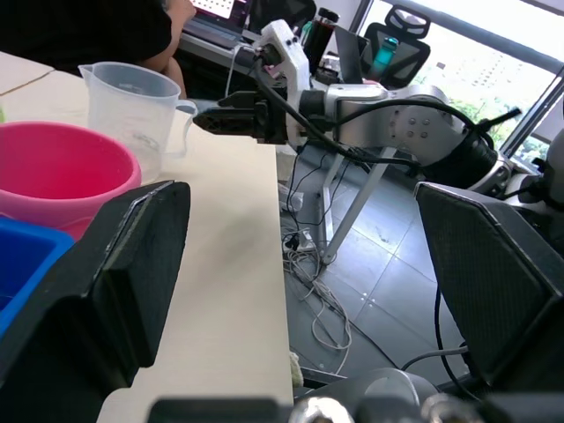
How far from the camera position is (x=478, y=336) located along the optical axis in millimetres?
72

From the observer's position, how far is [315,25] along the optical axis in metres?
1.15

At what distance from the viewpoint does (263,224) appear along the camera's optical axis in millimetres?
423

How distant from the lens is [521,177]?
0.33 metres

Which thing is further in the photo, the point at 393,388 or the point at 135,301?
the point at 393,388

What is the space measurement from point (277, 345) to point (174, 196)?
23.8 centimetres

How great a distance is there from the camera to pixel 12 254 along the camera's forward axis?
0.638ft

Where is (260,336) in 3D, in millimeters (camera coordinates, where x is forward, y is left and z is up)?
(294, 17, -107)

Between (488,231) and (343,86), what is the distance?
1.060ft

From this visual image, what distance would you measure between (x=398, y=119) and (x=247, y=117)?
0.512ft

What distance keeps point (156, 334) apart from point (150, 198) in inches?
1.14

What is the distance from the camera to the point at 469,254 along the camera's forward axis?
0.242 ft

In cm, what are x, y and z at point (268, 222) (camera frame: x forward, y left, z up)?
(42.7, 1.4, -1.5)

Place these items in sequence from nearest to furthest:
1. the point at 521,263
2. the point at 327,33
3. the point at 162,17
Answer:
the point at 521,263 < the point at 162,17 < the point at 327,33

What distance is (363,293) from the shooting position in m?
1.45

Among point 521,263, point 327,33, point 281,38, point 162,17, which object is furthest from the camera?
point 327,33

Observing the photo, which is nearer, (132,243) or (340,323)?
(132,243)

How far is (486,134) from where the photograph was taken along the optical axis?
331 millimetres

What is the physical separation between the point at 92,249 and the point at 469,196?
8.0 centimetres

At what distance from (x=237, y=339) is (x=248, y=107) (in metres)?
0.23

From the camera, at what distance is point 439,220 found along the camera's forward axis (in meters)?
0.09

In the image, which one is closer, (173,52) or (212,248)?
(212,248)

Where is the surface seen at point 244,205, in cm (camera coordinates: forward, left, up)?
(43.9, 4.5, 0.5)
